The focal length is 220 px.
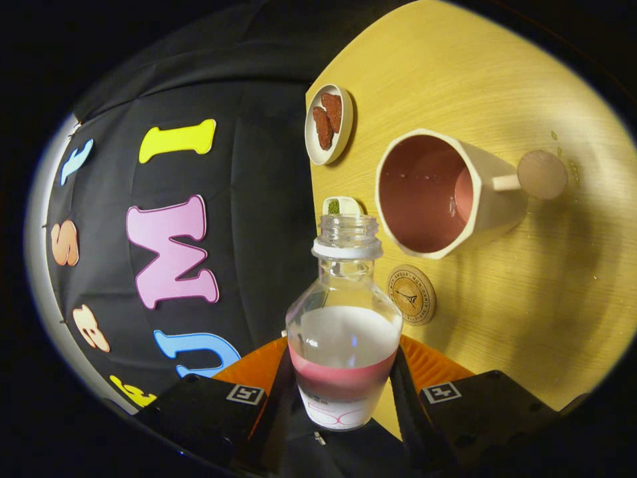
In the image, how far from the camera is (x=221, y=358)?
56.8 centimetres

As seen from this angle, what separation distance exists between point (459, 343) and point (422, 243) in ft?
0.575

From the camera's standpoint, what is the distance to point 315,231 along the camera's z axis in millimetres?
688

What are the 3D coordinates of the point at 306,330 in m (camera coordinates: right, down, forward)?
(-0.006, 0.047, 0.090)

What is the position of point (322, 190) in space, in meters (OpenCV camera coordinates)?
(0.008, -0.137, 0.522)

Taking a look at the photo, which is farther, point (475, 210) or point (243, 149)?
point (243, 149)

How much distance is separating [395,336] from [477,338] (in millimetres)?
171

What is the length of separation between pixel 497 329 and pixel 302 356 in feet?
0.649

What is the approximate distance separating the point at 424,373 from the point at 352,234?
0.085m

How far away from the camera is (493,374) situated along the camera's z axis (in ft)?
0.168

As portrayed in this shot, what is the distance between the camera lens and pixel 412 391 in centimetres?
6.2

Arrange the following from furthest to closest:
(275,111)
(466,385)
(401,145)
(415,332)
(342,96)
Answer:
1. (275,111)
2. (342,96)
3. (415,332)
4. (401,145)
5. (466,385)

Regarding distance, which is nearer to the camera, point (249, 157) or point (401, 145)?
point (401, 145)

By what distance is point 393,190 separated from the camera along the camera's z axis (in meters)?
0.160

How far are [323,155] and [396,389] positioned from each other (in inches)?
18.89

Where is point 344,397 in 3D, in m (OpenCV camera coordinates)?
(0.010, 0.097, 0.086)

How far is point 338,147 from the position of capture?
1.247ft

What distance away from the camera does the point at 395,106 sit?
0.820ft

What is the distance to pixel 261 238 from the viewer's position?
2.098 feet

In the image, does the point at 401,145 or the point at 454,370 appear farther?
the point at 401,145

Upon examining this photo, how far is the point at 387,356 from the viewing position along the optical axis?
86mm

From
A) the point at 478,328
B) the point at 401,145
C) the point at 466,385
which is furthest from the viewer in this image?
the point at 478,328

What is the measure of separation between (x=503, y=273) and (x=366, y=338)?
164 millimetres
